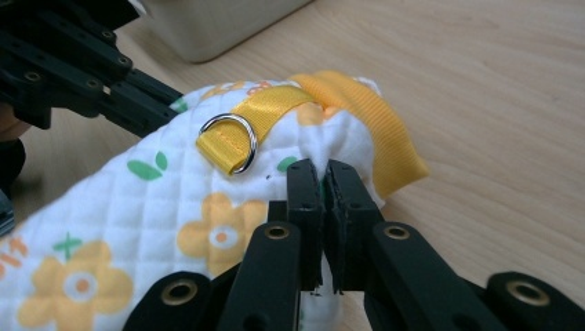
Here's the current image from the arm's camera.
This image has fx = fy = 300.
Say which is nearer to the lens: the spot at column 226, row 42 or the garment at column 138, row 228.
The garment at column 138, row 228 is closest.
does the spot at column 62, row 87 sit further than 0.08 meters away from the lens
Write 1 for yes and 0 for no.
1
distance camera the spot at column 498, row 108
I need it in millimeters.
It's roughly 206 millimeters from the lens.
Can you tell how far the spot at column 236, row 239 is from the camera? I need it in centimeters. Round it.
It's about 9 centimeters away.
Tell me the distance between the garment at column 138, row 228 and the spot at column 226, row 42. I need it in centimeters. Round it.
It comes to 28 centimeters.
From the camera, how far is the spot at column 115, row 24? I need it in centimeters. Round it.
Estimated at 19 centimeters.
